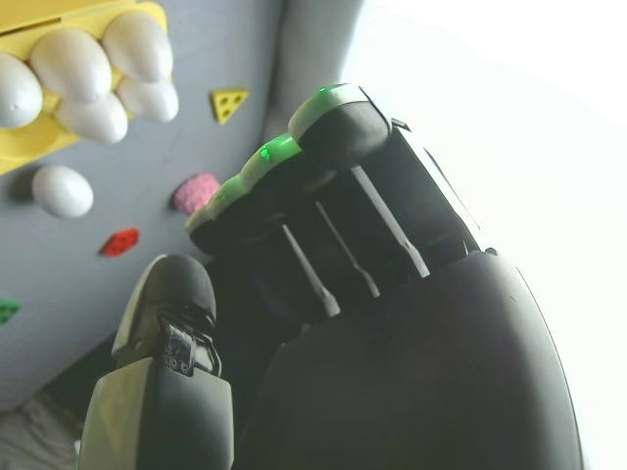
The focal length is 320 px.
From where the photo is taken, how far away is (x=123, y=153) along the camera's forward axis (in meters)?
0.342

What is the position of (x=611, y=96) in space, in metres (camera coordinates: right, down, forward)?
(0.215, -0.120, 0.246)

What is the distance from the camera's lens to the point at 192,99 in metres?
0.354

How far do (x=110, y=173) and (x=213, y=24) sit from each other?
0.190m

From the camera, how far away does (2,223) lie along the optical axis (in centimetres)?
29.1

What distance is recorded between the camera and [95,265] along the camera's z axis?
0.465 m

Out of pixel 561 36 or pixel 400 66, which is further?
pixel 400 66

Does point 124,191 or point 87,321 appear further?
point 87,321

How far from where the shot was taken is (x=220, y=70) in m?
0.352

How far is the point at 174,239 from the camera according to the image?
589 mm

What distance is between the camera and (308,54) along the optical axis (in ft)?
1.224

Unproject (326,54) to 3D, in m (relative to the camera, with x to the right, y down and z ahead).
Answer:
(-0.010, -0.218, 0.360)

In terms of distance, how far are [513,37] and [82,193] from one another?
391 millimetres

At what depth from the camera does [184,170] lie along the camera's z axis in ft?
1.473

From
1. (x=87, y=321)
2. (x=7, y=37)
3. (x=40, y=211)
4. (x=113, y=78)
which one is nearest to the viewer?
(x=7, y=37)

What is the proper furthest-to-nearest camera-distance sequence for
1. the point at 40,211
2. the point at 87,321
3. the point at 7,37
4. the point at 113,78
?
the point at 87,321
the point at 40,211
the point at 113,78
the point at 7,37

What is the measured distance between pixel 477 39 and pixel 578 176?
16.2cm

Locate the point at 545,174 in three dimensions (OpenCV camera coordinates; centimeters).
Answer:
(21.4, -7.7, 32.8)

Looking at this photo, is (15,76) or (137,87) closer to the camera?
(15,76)

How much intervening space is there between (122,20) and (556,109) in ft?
1.114

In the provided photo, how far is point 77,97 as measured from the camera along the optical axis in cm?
19.7

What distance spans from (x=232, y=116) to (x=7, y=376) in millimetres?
560

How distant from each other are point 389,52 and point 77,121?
0.284 metres
